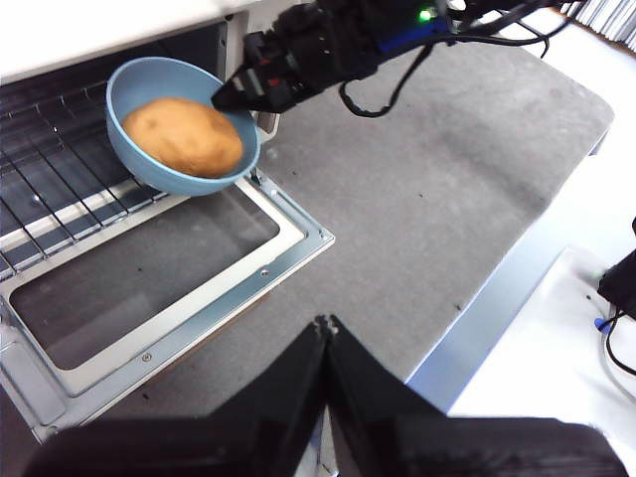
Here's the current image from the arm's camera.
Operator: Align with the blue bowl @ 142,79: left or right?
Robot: left
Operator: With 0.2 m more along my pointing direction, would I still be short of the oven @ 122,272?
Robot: yes
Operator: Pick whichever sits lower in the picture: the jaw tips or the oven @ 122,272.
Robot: the jaw tips
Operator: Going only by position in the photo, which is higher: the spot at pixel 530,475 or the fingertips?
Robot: the fingertips
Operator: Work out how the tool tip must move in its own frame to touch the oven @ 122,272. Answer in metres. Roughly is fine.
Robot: left 0.20, down 0.11, forward 0.29
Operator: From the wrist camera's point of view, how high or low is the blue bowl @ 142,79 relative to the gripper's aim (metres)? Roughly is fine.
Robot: up 0.06
